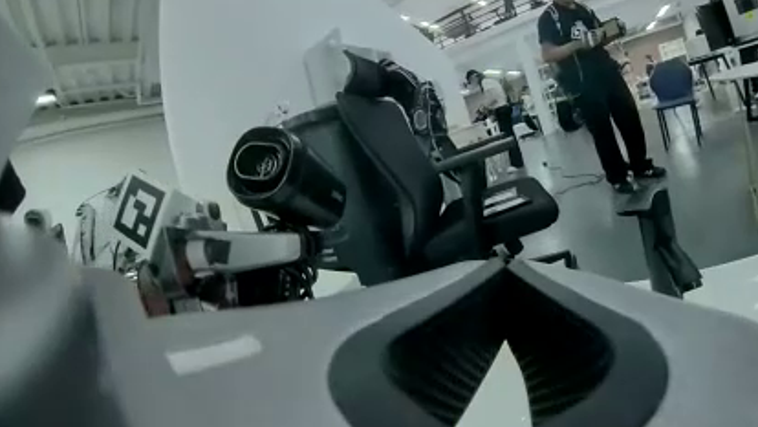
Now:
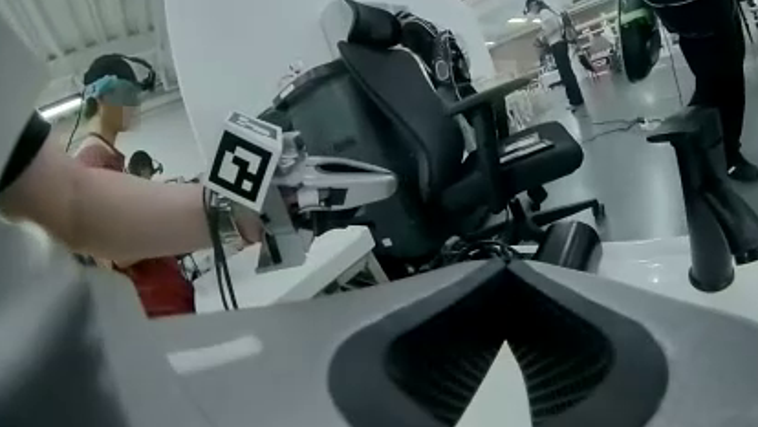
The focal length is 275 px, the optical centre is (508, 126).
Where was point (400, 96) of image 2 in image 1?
[389, 148]
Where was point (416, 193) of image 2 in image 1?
[398, 242]
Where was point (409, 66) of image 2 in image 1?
[395, 117]
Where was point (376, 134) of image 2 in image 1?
[360, 182]
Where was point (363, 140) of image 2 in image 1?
[348, 186]
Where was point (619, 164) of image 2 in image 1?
[589, 217]
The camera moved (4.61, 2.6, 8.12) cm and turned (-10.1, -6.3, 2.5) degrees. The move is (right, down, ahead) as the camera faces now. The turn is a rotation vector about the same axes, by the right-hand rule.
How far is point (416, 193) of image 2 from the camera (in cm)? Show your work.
Match in image 1: (398, 242)
Lens distortion: too large to triangulate
Estimated depth ≈ 109.0 cm
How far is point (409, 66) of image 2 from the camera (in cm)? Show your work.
Match in image 1: (395, 117)
Lens distortion: small
With the camera's turn undone = (395, 117) rotated by (10.1, 6.3, -2.5) degrees = (426, 73)
Parallax in x = 426 − 409 = 17 px
Pixels from centre = 426 − 508 = -82 px
Depth = (focal length × move right − pixels from centre × move ahead) / parallax = (275 × 4.61 − (-82) × 8.12) / 17 = (1267.75 − (-665.84)) / 17 = 1933.59 / 17 = 113.7 cm
